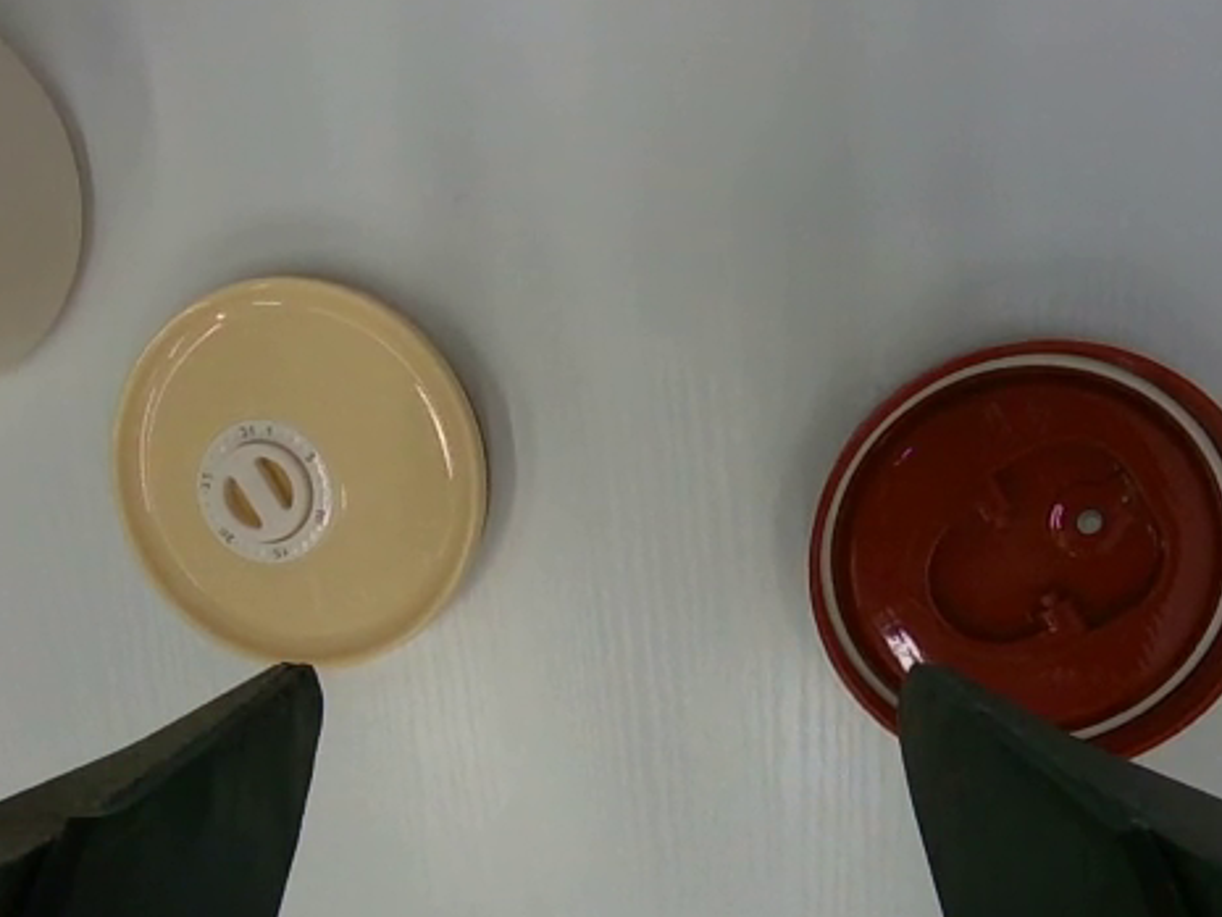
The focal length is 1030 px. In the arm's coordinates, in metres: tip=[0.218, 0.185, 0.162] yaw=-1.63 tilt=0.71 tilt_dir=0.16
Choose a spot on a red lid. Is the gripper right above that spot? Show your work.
Red lid: at (1047, 542)
Going straight down, the gripper lands at: (711, 534)
Offset right in the image ≈ 0.091 m
Offset up in the image ≈ -0.001 m
Image right, in the arm's axes = (cos(yaw), sin(yaw)) = (cos(-1.63), sin(-1.63)) = (-0.059, -0.998)
Image up, in the arm's axes = (-sin(yaw), cos(yaw)) = (0.998, -0.059)
Move = offset right × image right + offset up × image up = 0.091 × (-0.059, -0.998) + (-0.001) × (0.998, -0.059) = (-0.006, -0.091) m
Goal = tip + move = (0.218, 0.185) + (-0.006, -0.091) = (0.212, 0.094) m
Distance to move = √((-0.006)² + (-0.091)²) = 0.091 m
Lined up (within 0.02 m)? 0.091 ≥ 0.02, so no
